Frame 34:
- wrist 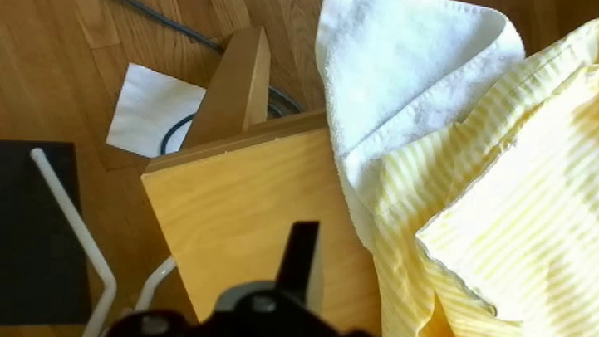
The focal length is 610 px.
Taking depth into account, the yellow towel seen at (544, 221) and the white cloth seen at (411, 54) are 145 millimetres apart.
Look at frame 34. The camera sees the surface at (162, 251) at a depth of 1273 millimetres.
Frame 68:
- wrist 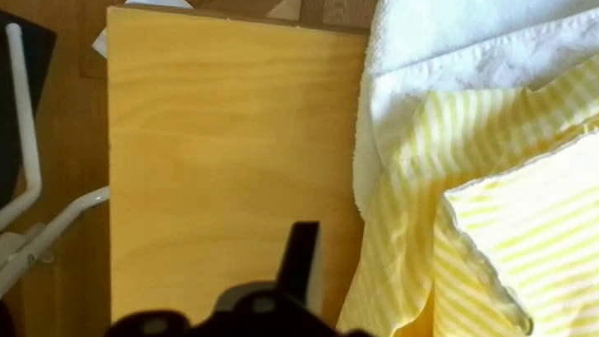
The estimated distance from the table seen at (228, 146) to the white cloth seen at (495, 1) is 162 millimetres.
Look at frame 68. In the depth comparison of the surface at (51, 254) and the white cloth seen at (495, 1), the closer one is the white cloth seen at (495, 1).
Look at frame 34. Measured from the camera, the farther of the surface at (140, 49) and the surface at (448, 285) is the surface at (140, 49).
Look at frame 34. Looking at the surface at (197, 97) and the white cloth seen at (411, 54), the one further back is the surface at (197, 97).
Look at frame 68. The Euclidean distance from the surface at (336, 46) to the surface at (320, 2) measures 742 millimetres.
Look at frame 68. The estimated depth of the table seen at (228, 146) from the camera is 335 millimetres.
